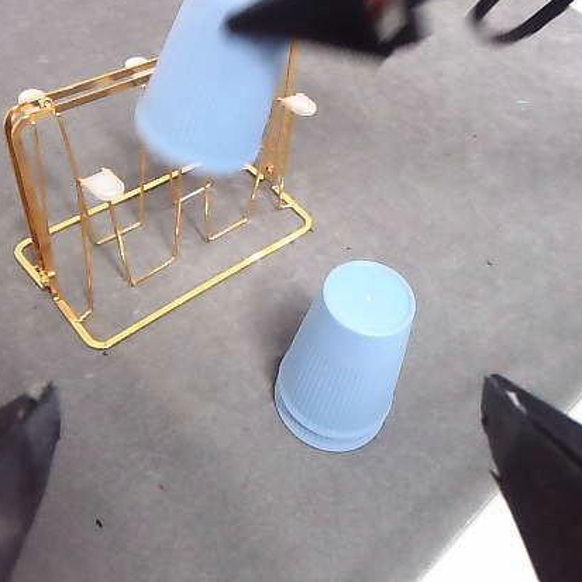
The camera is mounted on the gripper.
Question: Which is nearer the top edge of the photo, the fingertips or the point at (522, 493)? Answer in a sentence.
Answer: The fingertips are closer to the top edge than the point at (522, 493).

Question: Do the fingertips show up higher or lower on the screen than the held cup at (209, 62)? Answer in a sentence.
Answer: In the 2D image, the fingertips appear lower than the held cup at (209, 62).

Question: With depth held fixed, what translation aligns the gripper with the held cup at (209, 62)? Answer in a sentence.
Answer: Pointing the fingers straight at the held cup at (209, 62) calls for a shift of 3.2 cm left and 4.5 cm up.

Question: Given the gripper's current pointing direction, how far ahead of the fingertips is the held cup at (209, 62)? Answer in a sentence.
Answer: Projected onto the approach axis, the distance from the fingertips to the held cup at (209, 62) comes to 21.6 cm.

